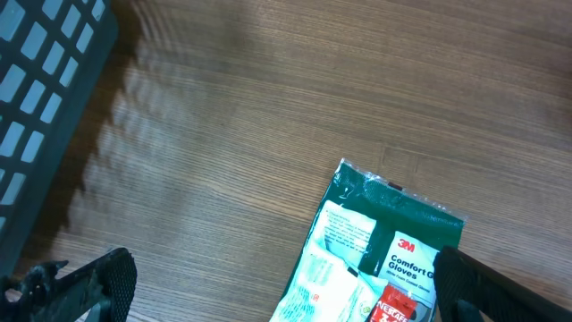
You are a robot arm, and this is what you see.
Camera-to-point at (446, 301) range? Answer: 8.6cm.
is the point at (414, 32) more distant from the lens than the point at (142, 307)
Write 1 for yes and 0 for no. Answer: 1
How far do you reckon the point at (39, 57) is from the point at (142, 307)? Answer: 22.5cm.
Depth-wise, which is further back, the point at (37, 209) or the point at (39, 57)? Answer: The point at (37, 209).
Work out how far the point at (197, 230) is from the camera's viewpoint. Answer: 28.0cm.
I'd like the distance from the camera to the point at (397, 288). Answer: 25.9cm.
